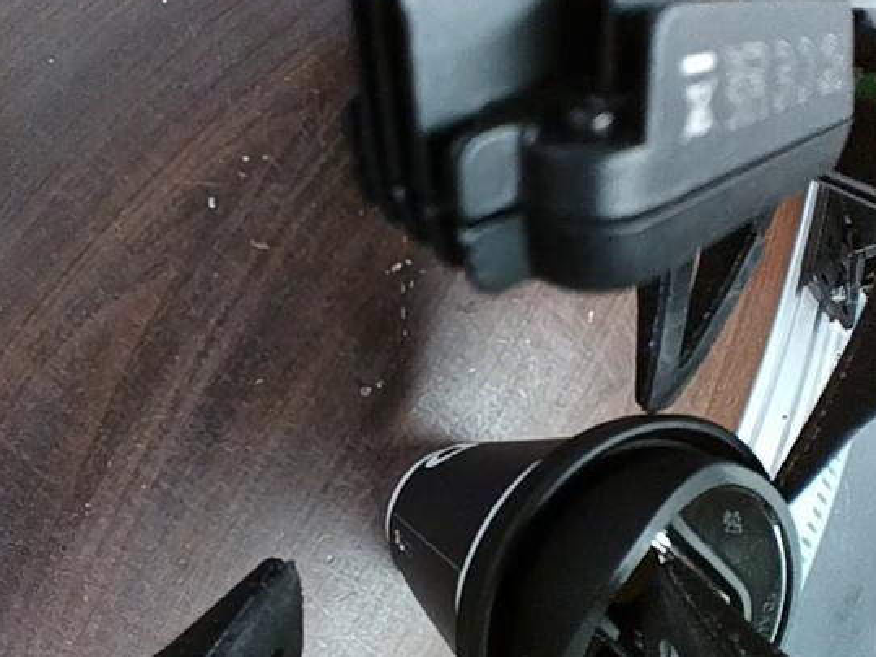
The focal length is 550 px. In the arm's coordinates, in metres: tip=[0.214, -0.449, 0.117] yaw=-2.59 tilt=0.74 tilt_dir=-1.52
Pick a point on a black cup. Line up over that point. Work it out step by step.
Black cup: pixel (520, 542)
Spot straight below the gripper: (474, 594)
Error right in the picture ≈ 0.009 m
Error up in the picture ≈ 0.010 m
Picture right, in the arm's axes = (cos(yaw), sin(yaw)) = (cos(-2.59), sin(-2.59)) = (-0.852, -0.524)
Picture up, in the arm's axes = (-sin(yaw), cos(yaw)) = (0.524, -0.852)
Move = error right * picture right + error up * picture up = 0.009 * (-0.852, -0.524) + 0.010 * (0.524, -0.852) = (-0.002, -0.013) m
New position = tip + move = (0.214, -0.449) + (-0.002, -0.013) = (0.212, -0.462) m
Distance to move = sqrt((-0.002)^2 + (-0.013)^2) = 0.013 m
Lined up before the move (within 0.02 m)? 0.013 < 0.02, so yes
